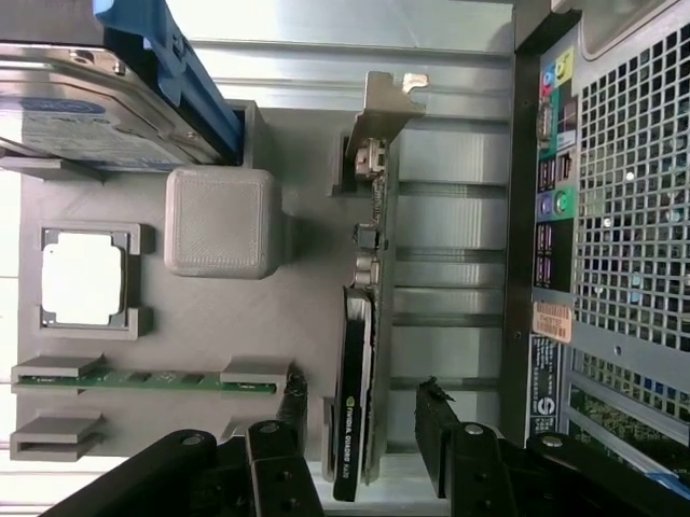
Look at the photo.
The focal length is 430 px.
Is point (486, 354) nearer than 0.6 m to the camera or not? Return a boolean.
true
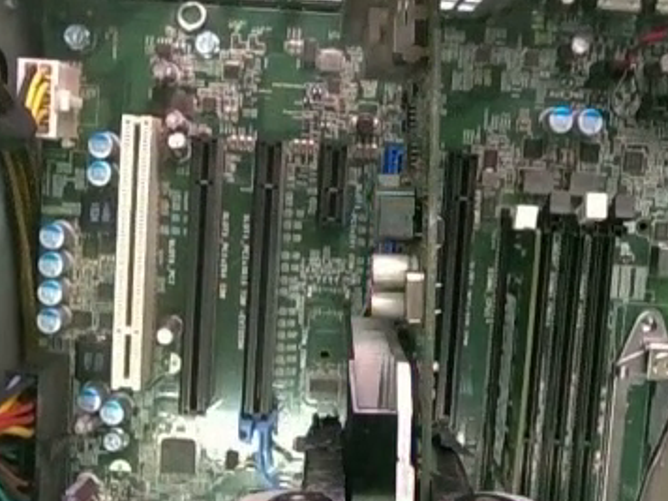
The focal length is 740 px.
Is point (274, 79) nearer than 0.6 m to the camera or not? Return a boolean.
true
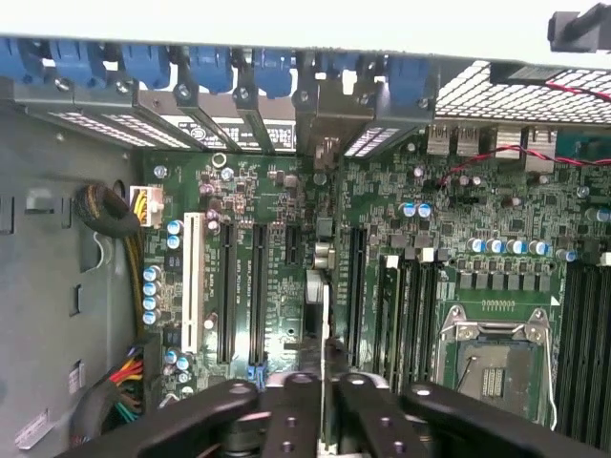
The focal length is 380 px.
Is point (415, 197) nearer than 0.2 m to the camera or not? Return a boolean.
false
